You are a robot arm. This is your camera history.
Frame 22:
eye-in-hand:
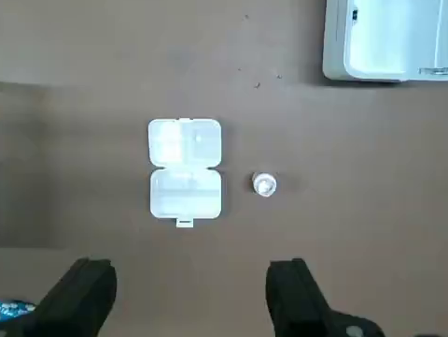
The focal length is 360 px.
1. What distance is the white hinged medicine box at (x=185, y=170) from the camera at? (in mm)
561 millimetres
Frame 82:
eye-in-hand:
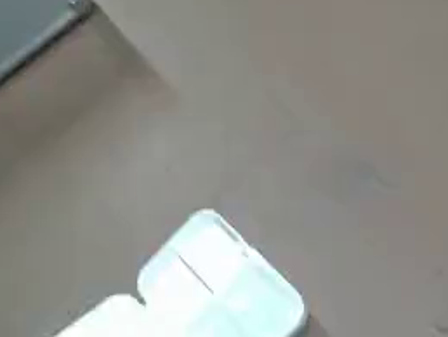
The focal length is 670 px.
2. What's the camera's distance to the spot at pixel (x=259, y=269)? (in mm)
415 millimetres
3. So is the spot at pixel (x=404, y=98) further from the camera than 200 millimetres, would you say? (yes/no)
Yes
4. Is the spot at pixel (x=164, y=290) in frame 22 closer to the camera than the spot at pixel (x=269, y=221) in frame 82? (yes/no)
No
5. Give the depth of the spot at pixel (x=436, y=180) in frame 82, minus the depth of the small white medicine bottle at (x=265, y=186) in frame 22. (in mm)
-93 millimetres
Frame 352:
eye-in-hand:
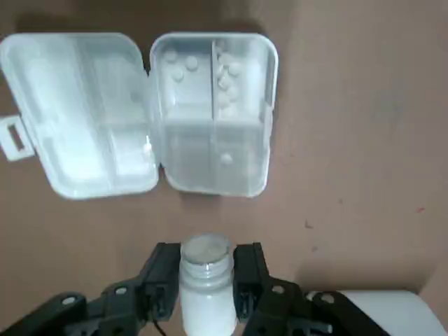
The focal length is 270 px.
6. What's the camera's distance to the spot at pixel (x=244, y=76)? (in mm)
163 millimetres
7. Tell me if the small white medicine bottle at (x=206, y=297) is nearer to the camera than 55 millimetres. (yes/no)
No
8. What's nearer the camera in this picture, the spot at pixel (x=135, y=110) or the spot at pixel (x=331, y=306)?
The spot at pixel (x=331, y=306)
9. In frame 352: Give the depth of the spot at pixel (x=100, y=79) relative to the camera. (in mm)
163 millimetres
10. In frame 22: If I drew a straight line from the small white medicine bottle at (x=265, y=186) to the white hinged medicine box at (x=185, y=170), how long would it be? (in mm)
126 millimetres
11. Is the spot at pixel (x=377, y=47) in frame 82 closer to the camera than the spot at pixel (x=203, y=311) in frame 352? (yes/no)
No
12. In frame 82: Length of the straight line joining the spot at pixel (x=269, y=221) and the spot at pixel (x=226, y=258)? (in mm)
45 millimetres
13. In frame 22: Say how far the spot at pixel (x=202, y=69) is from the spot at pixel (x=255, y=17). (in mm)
111 millimetres
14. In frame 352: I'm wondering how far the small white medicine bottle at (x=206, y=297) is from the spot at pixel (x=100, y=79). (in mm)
137 millimetres
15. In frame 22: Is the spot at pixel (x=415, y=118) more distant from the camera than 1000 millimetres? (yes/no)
No
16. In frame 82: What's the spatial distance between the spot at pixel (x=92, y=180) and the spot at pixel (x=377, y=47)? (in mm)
239 millimetres
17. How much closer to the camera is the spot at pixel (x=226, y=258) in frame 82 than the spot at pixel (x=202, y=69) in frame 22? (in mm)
109 millimetres
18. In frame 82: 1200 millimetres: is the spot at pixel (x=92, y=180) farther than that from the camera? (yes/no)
No
